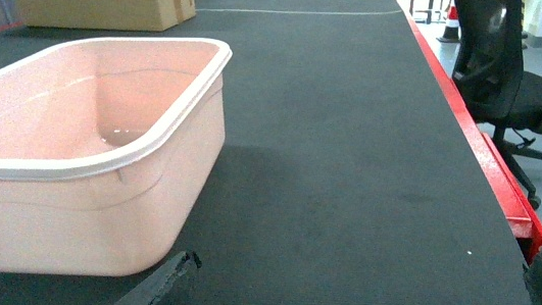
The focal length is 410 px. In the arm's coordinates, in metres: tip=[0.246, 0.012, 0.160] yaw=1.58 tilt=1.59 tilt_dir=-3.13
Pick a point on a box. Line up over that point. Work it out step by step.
Box: pixel (103, 183)
Spot straight below the gripper: below the image
Offset right in the image ≈ -0.169 m
Offset up in the image ≈ 0.172 m
Image right, in the arm's axes = (cos(yaw), sin(yaw)) = (cos(1.58), sin(1.58)) = (-0.009, 1.000)
Image up, in the arm's axes = (-sin(yaw), cos(yaw)) = (-1.000, -0.009)
Move = offset right * image right + offset up * image up = -0.169 * (-0.009, 1.000) + 0.172 * (-1.000, -0.009) = (-0.170, -0.171) m
Target = tip + move = (0.246, 0.012) + (-0.170, -0.171) = (0.076, -0.159) m
Distance to move = sqrt((-0.170)^2 + (-0.171)^2) = 0.241 m
Lined up already (within 0.02 m)? 0.241 >= 0.02, so no
